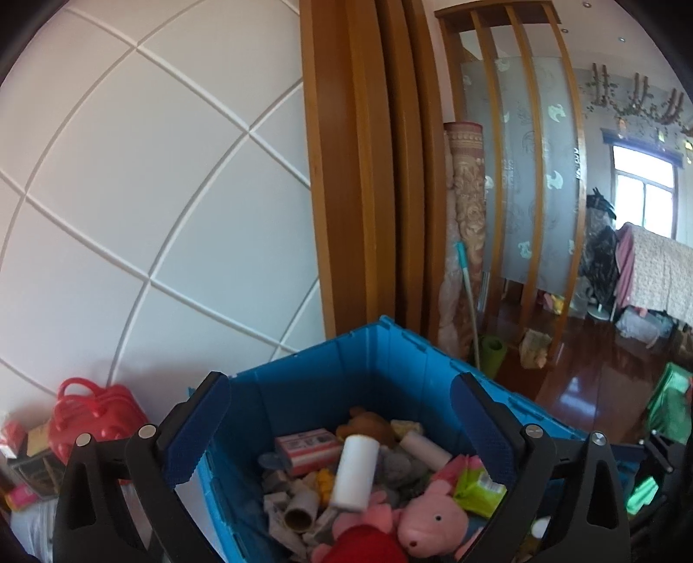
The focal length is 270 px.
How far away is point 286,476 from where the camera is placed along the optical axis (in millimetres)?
428

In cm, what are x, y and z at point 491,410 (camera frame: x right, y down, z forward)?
(5.4, 4.1, 7.9)

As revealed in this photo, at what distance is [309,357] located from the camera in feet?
1.571

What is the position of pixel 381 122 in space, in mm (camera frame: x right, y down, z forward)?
(103, -454, 588)

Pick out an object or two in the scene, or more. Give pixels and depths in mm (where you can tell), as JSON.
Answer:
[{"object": "red toy case", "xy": [95, 415]}, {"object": "white paper roll", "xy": [355, 472], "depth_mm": 274}, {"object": "rolled rug", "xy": [468, 216], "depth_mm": 987}, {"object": "blue plastic crate", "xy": [328, 381], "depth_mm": 517}]

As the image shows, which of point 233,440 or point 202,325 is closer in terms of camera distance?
point 233,440

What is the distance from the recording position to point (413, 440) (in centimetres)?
43.4

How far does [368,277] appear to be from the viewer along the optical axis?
29.90 inches

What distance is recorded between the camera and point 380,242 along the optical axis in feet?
2.322

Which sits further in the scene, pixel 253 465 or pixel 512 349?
pixel 512 349

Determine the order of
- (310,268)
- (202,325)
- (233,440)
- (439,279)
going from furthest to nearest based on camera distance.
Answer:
1. (439,279)
2. (310,268)
3. (202,325)
4. (233,440)

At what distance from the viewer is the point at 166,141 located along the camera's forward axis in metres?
0.429

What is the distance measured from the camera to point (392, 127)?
2.158ft

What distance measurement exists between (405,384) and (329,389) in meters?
0.155

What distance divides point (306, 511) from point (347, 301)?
553 millimetres

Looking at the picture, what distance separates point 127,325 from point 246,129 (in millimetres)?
557

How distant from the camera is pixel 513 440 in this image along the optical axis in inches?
2.51

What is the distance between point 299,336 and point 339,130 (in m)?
0.607
